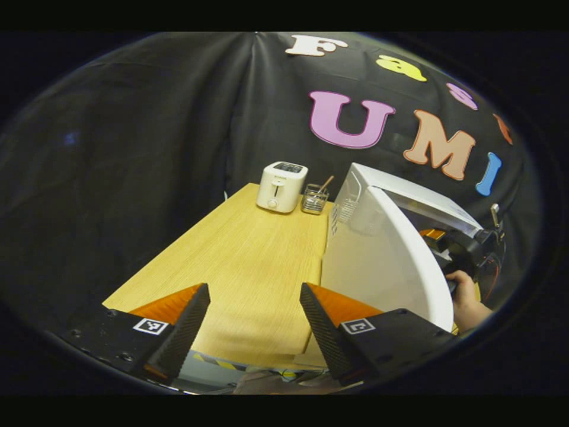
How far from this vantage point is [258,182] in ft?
2.540

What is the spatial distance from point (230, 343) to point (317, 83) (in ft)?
2.874

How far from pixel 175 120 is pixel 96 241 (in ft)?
1.406

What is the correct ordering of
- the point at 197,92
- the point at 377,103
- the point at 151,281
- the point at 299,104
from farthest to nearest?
the point at 299,104
the point at 377,103
the point at 197,92
the point at 151,281

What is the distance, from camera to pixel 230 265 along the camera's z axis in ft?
1.166

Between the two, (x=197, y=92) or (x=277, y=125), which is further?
(x=277, y=125)

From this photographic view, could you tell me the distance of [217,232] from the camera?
0.436 meters

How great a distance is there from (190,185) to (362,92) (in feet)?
2.428

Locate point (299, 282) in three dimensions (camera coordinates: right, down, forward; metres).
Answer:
(0.034, 0.157, 0.358)

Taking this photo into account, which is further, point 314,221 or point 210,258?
point 314,221

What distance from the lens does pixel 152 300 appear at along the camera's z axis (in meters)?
0.227

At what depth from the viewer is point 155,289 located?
0.250 metres

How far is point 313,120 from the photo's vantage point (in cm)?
63.4

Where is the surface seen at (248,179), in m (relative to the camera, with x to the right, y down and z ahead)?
(-0.148, -0.164, 0.773)

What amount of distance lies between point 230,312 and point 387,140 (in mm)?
745

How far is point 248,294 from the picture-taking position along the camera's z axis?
0.304m

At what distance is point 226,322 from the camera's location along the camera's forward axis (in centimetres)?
24.0

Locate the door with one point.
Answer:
(386, 261)
